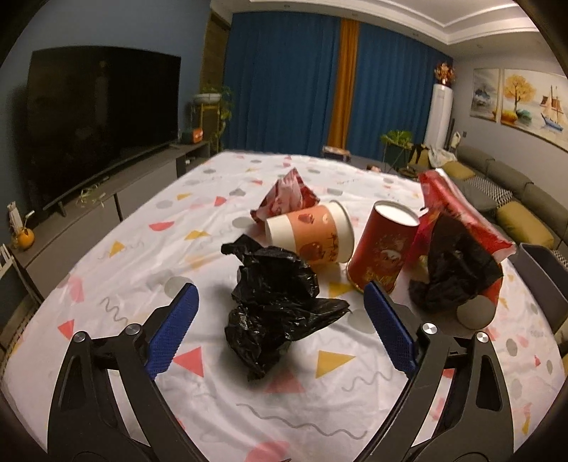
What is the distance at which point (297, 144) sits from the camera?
3057 mm

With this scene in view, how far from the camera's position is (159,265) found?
21.0 cm

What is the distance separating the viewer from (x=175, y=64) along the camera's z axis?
1265 millimetres

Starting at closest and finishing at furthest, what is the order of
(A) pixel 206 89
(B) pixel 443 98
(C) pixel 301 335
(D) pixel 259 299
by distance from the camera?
1. (C) pixel 301 335
2. (D) pixel 259 299
3. (A) pixel 206 89
4. (B) pixel 443 98

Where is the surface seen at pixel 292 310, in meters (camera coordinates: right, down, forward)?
(0.007, 0.050, 0.122)

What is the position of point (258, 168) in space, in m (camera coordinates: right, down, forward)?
(-0.057, -0.144, 0.521)

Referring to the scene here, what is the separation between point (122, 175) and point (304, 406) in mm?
1495

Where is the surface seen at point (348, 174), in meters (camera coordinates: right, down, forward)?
(0.178, -0.140, 0.550)

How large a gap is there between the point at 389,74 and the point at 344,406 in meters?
3.587

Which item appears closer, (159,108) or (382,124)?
(159,108)

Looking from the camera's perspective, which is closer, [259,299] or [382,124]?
[259,299]

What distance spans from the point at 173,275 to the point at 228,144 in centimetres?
333.0

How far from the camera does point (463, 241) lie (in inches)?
5.09

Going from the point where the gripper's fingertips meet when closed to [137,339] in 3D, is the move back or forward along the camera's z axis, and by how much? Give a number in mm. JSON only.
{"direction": "back", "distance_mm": 72}

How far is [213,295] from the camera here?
0.617 feet

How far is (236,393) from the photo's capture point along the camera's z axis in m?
0.114

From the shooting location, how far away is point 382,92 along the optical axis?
97.69 inches

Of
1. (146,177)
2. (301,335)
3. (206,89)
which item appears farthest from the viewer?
(206,89)

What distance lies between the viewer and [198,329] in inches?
6.10

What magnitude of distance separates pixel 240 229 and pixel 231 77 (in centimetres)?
329.4

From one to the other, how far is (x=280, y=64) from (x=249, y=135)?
1.207m

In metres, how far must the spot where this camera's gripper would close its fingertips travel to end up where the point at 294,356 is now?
0.068

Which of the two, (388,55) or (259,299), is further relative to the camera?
(388,55)

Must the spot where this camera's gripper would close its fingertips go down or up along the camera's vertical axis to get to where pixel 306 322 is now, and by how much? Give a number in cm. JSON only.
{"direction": "down", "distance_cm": 1.9}

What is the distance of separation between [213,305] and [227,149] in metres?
3.386

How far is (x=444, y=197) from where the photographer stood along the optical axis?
17.3 centimetres

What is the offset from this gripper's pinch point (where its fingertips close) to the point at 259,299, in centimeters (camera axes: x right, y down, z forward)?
(-1.4, 1.3, 0.7)
